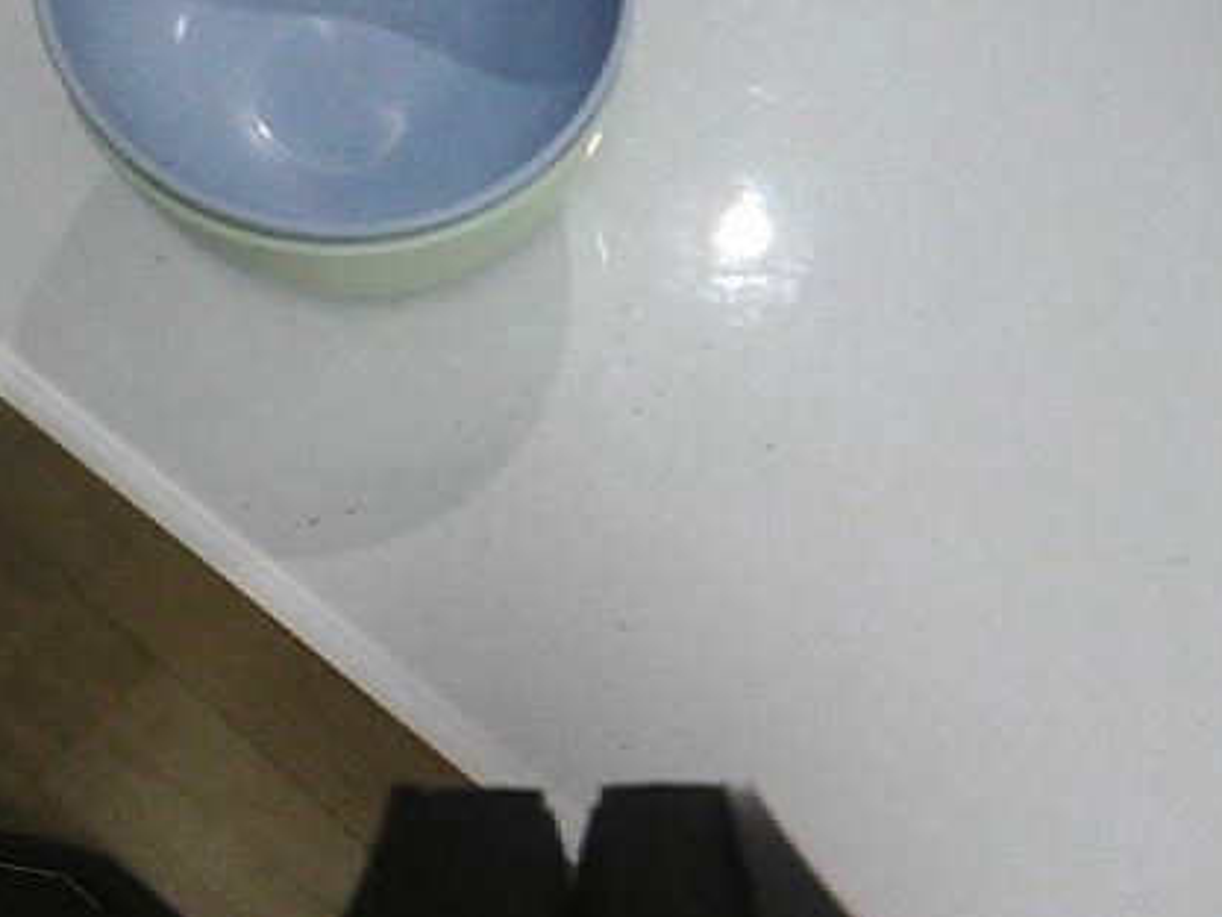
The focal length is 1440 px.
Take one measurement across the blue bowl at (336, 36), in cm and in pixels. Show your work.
Real size ≈ 12.8 cm
Edges: (45, 38), (621, 38)
Size in the image = 621 - 45 = 576 px
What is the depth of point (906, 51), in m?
0.415
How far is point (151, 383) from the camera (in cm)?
37.0
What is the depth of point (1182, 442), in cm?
37.1
